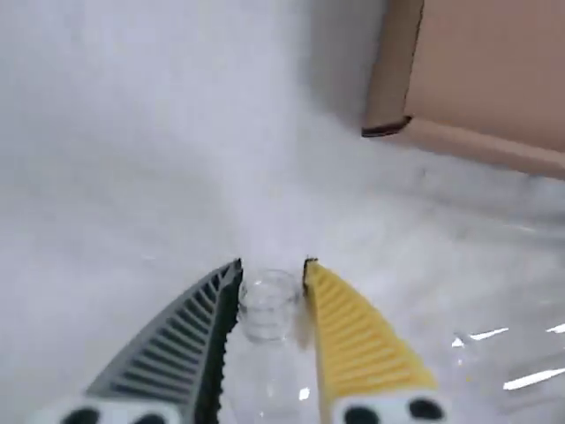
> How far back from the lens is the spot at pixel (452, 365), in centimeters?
Roughly 18.9 centimeters
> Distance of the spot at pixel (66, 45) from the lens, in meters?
Roughly 0.158 meters
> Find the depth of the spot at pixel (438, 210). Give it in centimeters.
Roughly 17.8 centimeters
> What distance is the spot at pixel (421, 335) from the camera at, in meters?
Roughly 0.186 meters
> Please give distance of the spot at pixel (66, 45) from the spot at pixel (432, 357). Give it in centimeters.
Roughly 20.7 centimeters
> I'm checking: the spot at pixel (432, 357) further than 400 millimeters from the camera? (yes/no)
No
